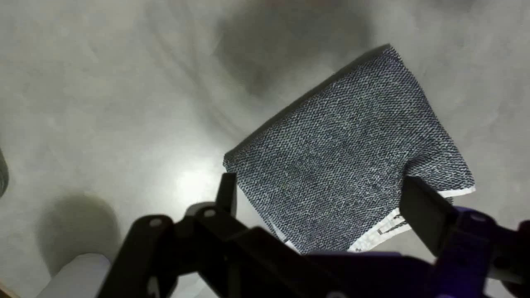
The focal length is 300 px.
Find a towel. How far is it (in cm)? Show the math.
Location: (323, 164)
Edges: (267, 223), (433, 112)
Size in the image = sqrt((433 - 267)^2 + (223 - 112)^2) = 200 px
True size: about 22.8 cm
Distance = focal length * true size / size in the image = 300 * 22.8 / 200 = 34.2 cm
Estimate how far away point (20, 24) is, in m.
0.329
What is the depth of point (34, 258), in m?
0.380
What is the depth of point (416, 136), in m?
0.344
